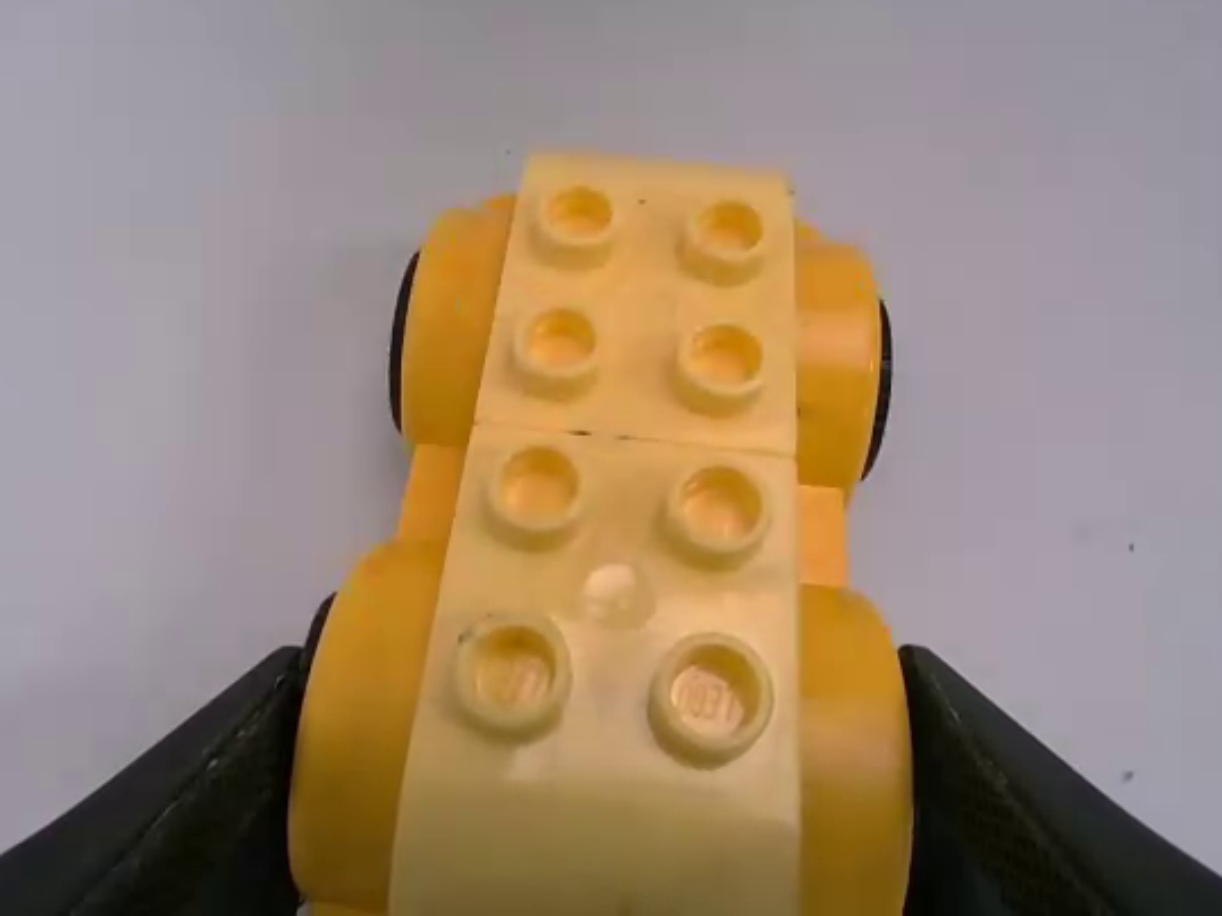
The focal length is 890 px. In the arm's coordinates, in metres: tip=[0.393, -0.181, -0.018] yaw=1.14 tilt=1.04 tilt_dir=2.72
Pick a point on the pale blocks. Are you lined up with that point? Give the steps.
Pale blocks: at (613, 595)
Spot straight below the gripper: (588, 701)
Offset right in the image ≈ 0.003 m
Offset up in the image ≈ 0.003 m
Image right, in the arm's axes = (cos(yaw), sin(yaw)) = (cos(1.14), sin(1.14)) = (0.418, 0.909)
Image up, in the arm's axes = (-sin(yaw), cos(yaw)) = (-0.909, 0.418)
Move = offset right × image right + offset up × image up = 0.003 × (0.418, 0.909) + 0.003 × (-0.909, 0.418) = (-0.001, 0.004) m
New position = tip + move = (0.393, -0.181) + (-0.001, 0.004) = (0.392, -0.177) m
Length of the move = √((-0.001)² + 0.004²) = 0.004 m
Lined up (within 0.02 m)? 0.004 < 0.02, so yes
